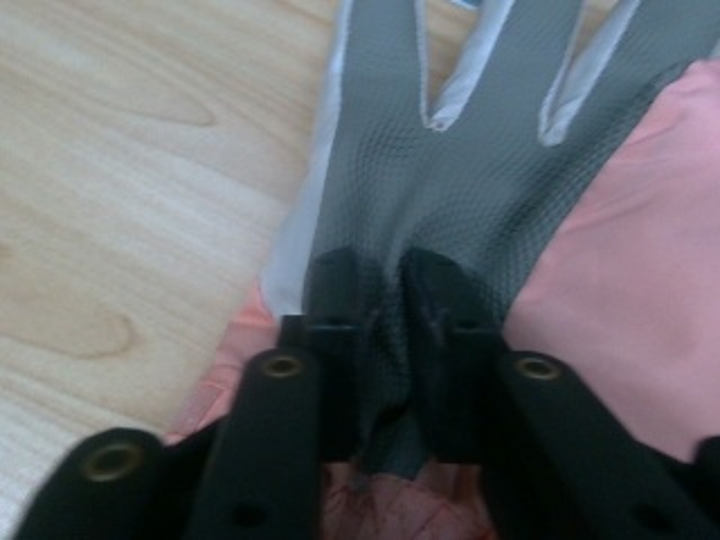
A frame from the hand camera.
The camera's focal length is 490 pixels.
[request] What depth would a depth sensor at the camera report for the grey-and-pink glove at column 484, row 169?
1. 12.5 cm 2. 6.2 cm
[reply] 1
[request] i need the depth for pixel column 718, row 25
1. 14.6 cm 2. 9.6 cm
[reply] 1
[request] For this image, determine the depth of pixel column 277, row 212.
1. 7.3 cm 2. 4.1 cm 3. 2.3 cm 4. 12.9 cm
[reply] 4
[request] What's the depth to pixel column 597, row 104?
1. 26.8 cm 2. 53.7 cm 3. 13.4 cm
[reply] 3
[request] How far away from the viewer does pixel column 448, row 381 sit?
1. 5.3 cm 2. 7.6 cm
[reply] 2
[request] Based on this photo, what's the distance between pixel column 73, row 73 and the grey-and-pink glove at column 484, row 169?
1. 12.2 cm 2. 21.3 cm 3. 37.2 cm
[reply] 1
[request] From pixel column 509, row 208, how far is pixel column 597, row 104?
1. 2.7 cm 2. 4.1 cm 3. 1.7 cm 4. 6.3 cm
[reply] 2
